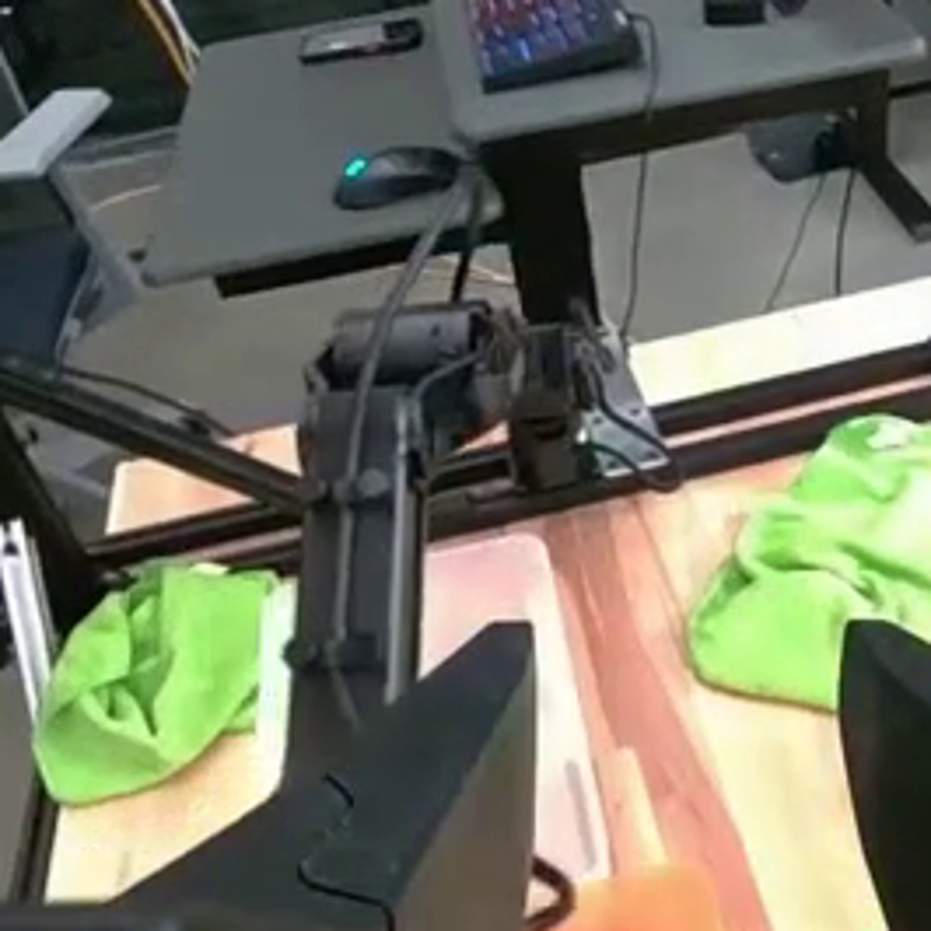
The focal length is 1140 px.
Width across the green towel located at (152, 680), please.
=> 133 mm
